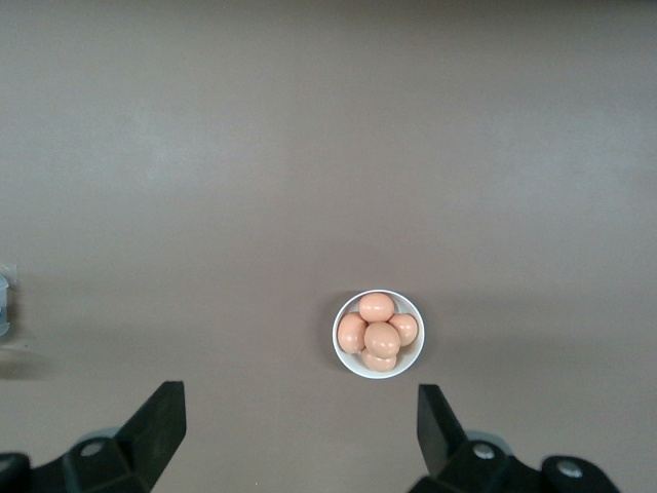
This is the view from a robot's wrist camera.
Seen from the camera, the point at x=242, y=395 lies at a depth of 57.4 centimeters.
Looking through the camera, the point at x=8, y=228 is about 54.9 centimeters away.
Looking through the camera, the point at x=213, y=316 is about 56.1 centimeters away.
